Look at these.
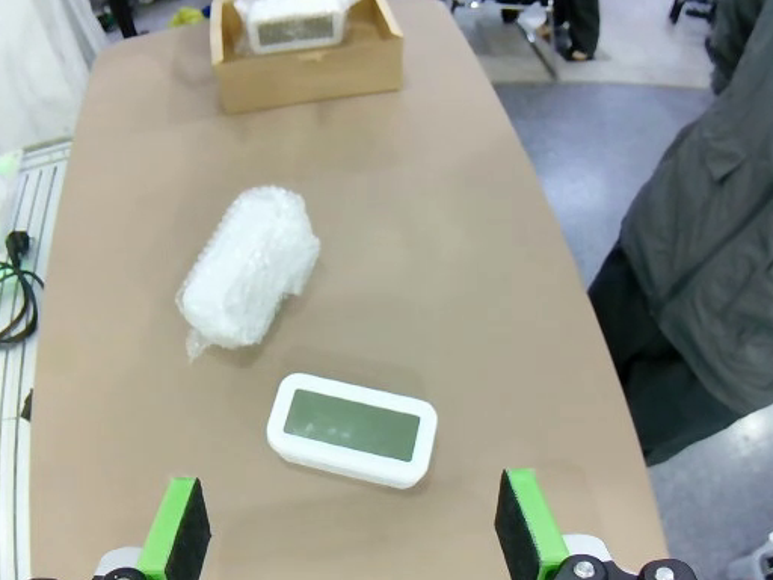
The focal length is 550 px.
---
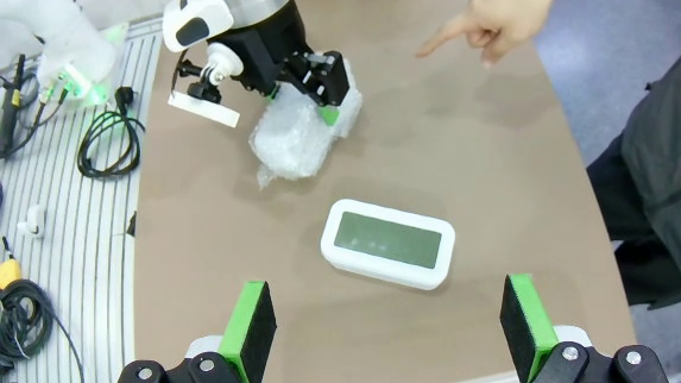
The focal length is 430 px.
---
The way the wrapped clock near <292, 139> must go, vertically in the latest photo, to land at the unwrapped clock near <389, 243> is down.
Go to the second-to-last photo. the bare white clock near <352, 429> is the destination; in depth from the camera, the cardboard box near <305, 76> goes closer
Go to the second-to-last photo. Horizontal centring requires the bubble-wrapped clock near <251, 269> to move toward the right.
